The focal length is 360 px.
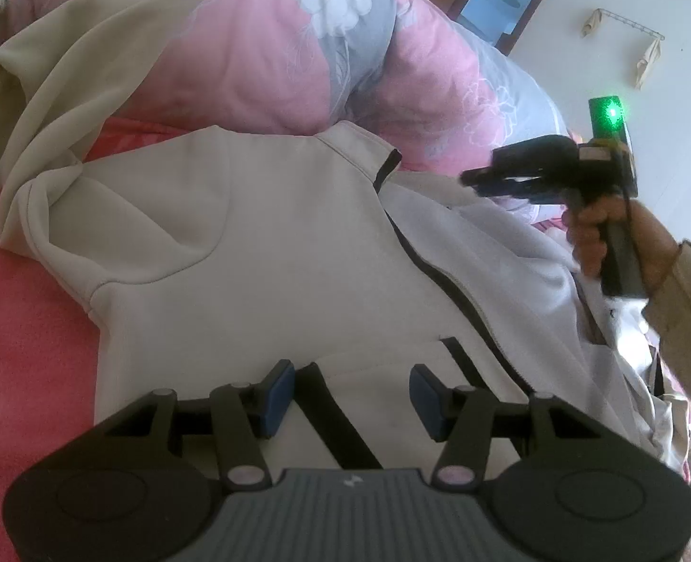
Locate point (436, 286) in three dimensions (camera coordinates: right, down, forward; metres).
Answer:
(0.069, 0.004, 0.264)

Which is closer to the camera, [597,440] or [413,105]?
[597,440]

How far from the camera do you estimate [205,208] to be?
198 mm

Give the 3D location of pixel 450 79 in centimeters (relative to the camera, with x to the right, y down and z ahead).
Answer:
(14.0, -27.3, 41.2)

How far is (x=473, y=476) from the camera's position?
0.059m

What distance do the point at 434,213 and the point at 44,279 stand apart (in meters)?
0.325

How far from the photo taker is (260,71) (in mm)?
296

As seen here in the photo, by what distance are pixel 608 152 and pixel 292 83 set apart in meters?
0.303

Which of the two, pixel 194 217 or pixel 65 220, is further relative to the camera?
pixel 194 217

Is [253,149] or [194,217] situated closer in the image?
[194,217]

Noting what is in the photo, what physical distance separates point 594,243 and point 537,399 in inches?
8.25

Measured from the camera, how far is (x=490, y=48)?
0.481m

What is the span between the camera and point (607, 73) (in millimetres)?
1205

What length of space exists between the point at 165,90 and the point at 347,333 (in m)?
0.263

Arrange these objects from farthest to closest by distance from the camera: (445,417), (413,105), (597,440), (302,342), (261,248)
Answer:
(413,105)
(261,248)
(302,342)
(445,417)
(597,440)

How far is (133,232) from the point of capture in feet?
0.493

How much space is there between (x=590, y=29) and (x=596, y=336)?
1974 millimetres

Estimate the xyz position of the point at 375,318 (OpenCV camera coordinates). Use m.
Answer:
(0.017, 0.021, 0.202)

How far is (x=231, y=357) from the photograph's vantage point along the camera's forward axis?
13.7 cm

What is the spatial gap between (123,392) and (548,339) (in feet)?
0.915

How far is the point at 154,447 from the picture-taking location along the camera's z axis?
0.063m

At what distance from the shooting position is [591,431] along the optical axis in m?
0.065

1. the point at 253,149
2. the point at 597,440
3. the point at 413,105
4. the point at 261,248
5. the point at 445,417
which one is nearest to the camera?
the point at 597,440
